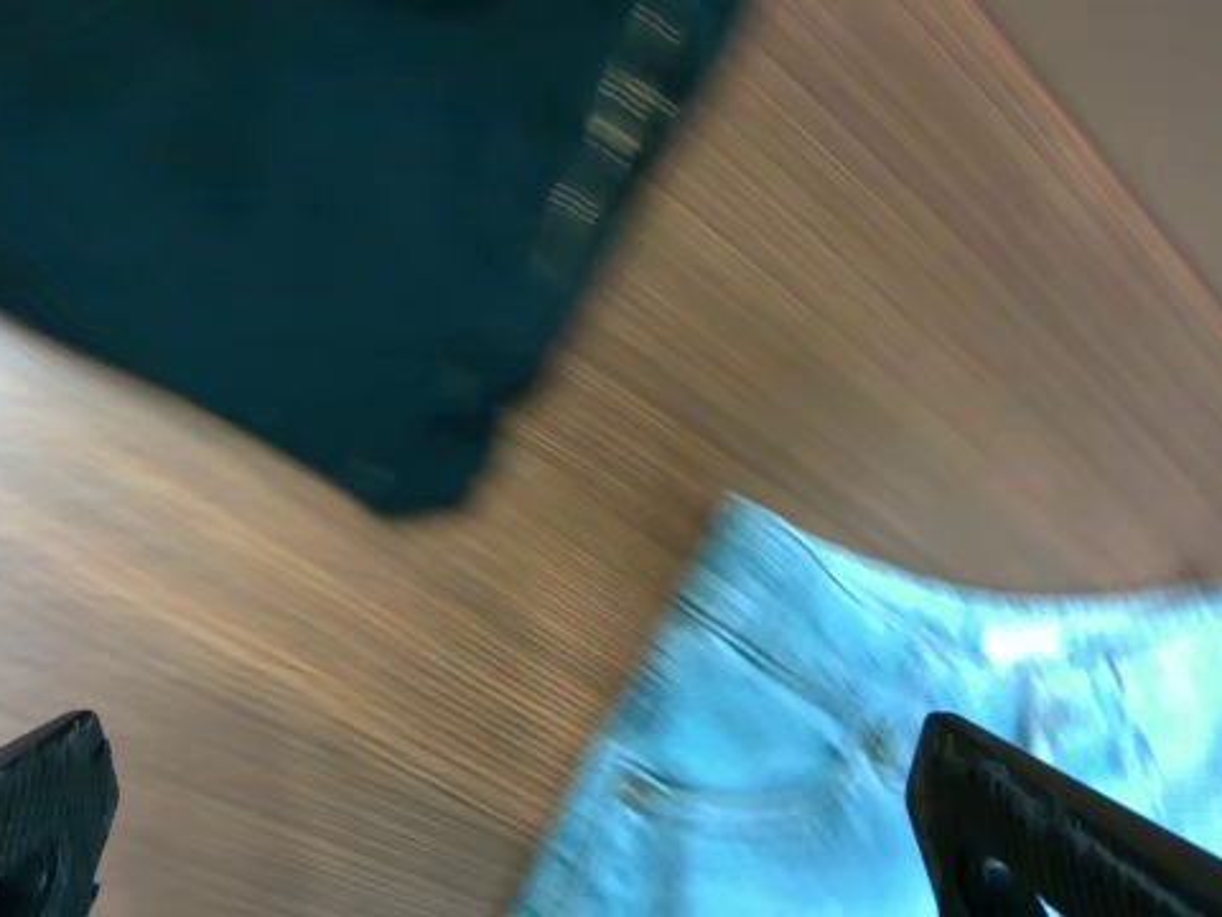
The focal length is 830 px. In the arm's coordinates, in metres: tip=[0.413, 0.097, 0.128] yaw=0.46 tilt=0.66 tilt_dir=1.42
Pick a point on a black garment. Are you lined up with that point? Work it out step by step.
Black garment: at (281, 194)
Where the gripper would land if lowered vertically: (301, 616)
Offset right in the picture ≈ -0.014 m
Offset up in the picture ≈ 0.100 m
Picture right, in the arm's axes = (cos(yaw), sin(yaw)) = (cos(0.46), sin(0.46)) = (0.896, 0.444)
Picture up, in the arm's axes = (-sin(yaw), cos(yaw)) = (-0.444, 0.896)
Move = offset right * picture right + offset up * picture up = -0.014 * (0.896, 0.444) + 0.100 * (-0.444, 0.896) = (-0.057, 0.083) m
Goal = tip + move = (0.413, 0.097) + (-0.057, 0.083) = (0.356, 0.180) m
Distance to move = sqrt((-0.057)^2 + 0.083^2) = 0.101 m
Lined up (within 0.02 m)? 0.101 >= 0.02, so no
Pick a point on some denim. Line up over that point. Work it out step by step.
Denim: at (734, 813)
Where the gripper would land if lowered vertically: (301, 616)
Offset right in the picture ≈ 0.146 m
Offset up in the picture ≈ -0.072 m
Picture right, in the arm's axes = (cos(yaw), sin(yaw)) = (cos(0.46), sin(0.46)) = (0.896, 0.444)
Picture up, in the arm's axes = (-sin(yaw), cos(yaw)) = (-0.444, 0.896)
Move = offset right * picture right + offset up * picture up = 0.146 * (0.896, 0.444) + (-0.072) * (-0.444, 0.896) = (0.163, 0.000) m
Goal = tip + move = (0.413, 0.097) + (0.163, 0.000) = (0.576, 0.097) m
Distance to move = sqrt(0.163^2 + 0.000^2) = 0.163 m
Lined up already (within 0.02 m)? 0.163 >= 0.02, so no
